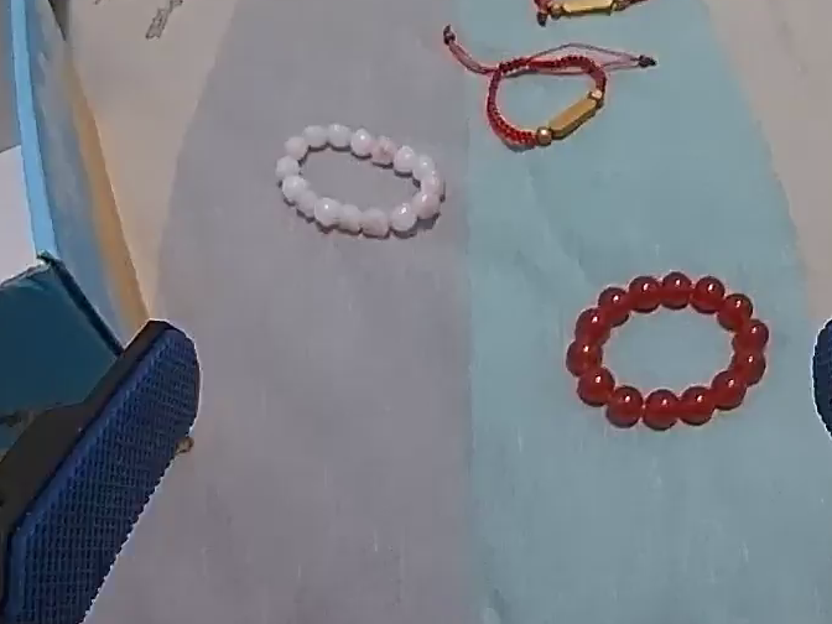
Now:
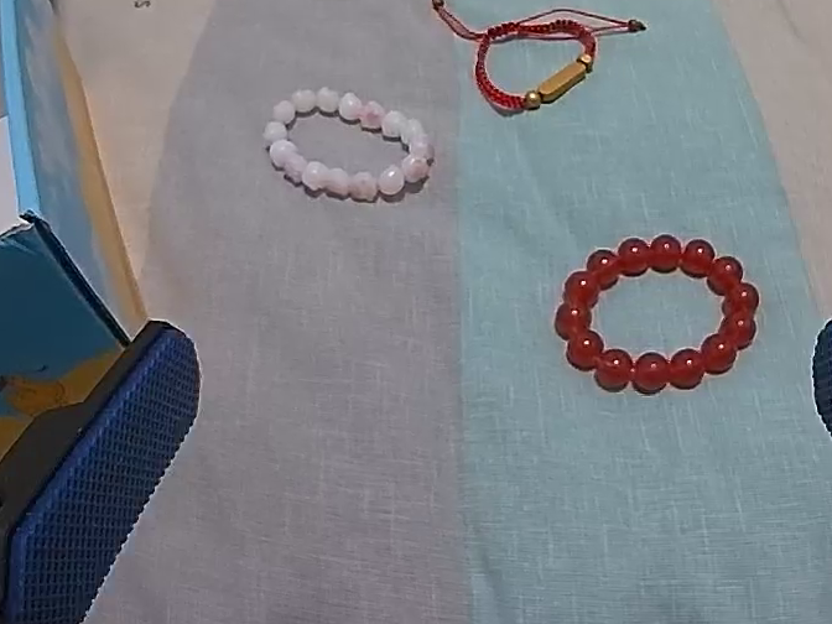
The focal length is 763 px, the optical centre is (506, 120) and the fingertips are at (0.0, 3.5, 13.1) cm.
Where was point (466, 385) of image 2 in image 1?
[476, 423]
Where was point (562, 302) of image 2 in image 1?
[574, 339]
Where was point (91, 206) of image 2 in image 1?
[103, 243]
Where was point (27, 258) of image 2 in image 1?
[44, 298]
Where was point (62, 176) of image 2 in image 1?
[75, 214]
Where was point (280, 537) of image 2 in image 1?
[289, 571]
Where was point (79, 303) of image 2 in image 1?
[94, 342]
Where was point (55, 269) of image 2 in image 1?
[71, 309]
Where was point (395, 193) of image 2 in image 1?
[407, 230]
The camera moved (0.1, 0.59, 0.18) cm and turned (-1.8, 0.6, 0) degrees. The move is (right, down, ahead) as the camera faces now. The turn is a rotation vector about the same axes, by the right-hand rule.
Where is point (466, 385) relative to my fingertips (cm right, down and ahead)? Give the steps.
In image 1: (476, 423)
Lens distortion: too large to triangulate
Depth by eye ≈ 26.6 cm
Right of the camera ≈ -1.5 cm
Down from the camera ≈ 9.7 cm
Offset = (right, down, depth) - fingertips = (-1.5, 9.7, 26.6) - (0.0, 3.5, 13.1) = (-1.5, 6.2, 13.5) cm
Between the fingers? no
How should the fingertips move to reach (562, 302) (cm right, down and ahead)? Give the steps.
In image 1: (574, 339)
Lens distortion: too large to triangulate
Depth by eye ≈ 29.1 cm
Right of the camera ≈ 2.2 cm
Down from the camera ≈ 7.1 cm
Offset = (right, down, depth) - fingertips = (2.2, 7.1, 29.1) - (0.0, 3.5, 13.1) = (2.2, 3.6, 16.0) cm
Between the fingers? no
